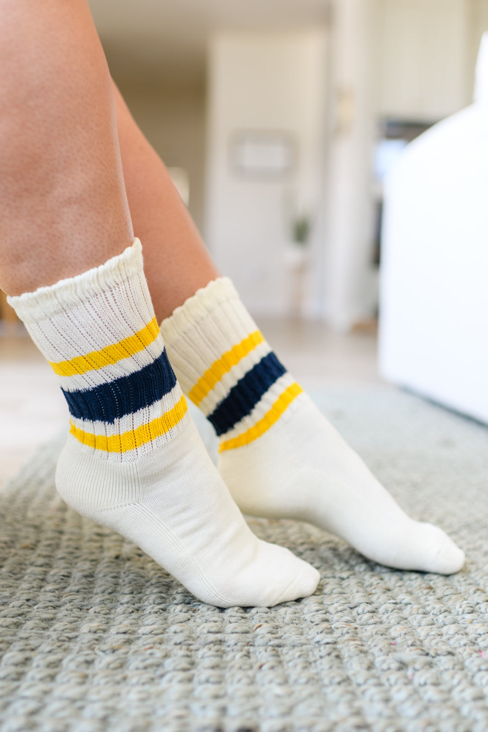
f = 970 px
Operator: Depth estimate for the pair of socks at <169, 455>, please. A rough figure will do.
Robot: 78 cm from the camera.
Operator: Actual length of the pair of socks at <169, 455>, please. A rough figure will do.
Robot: It measures roughly 42 cm.
